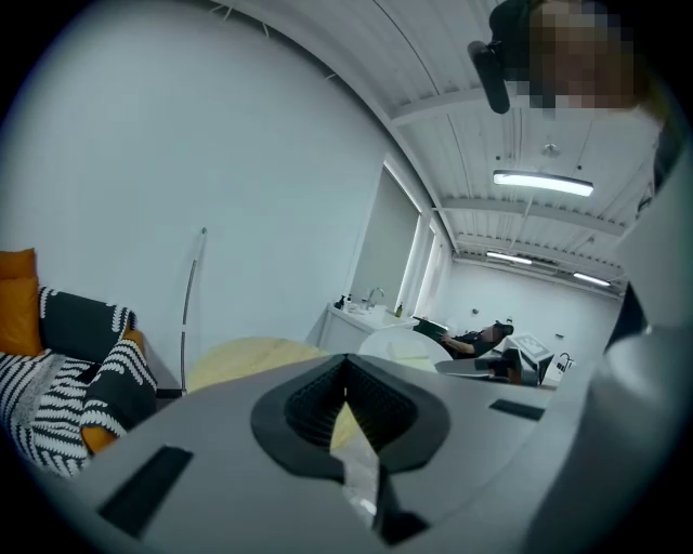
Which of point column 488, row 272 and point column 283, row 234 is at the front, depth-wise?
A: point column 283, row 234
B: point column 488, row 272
A
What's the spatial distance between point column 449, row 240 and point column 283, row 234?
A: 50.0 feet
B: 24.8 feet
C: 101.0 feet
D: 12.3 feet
D
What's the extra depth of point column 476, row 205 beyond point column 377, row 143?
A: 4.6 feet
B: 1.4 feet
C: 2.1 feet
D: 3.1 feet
C
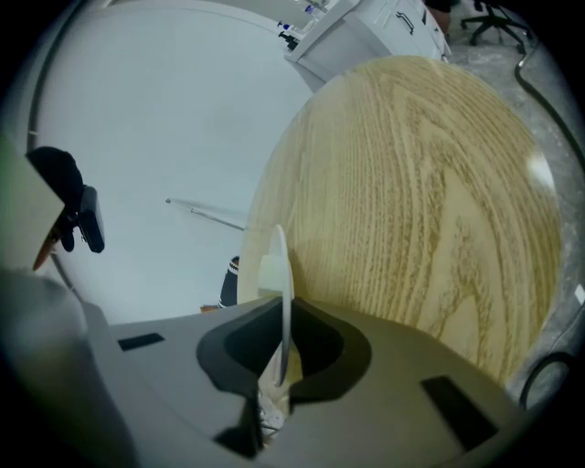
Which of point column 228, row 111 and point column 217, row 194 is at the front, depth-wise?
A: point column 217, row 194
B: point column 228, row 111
B
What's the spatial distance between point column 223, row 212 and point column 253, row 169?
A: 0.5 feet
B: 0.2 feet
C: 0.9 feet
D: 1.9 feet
C
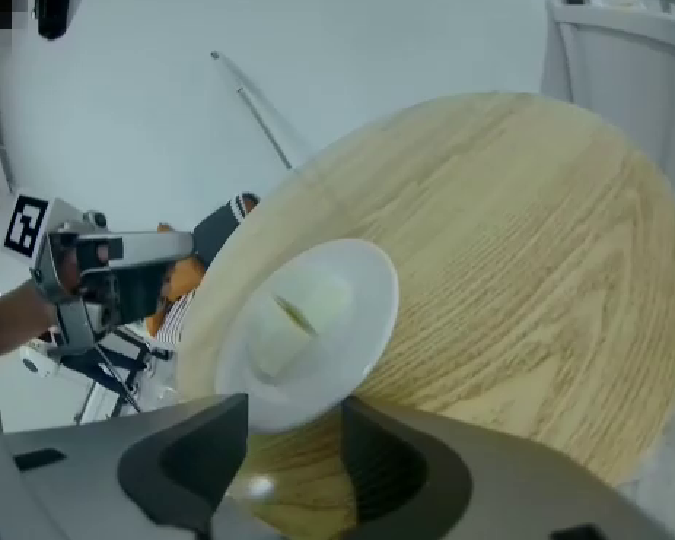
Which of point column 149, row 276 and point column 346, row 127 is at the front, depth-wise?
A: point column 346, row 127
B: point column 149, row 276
B
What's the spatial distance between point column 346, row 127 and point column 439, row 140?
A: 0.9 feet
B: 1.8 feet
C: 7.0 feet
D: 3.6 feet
B
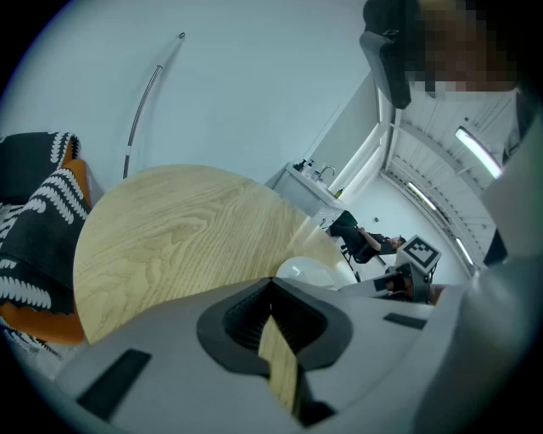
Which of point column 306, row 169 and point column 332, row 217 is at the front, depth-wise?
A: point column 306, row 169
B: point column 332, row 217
A
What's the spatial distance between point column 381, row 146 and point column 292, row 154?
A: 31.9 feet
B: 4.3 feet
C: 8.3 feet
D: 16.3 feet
C
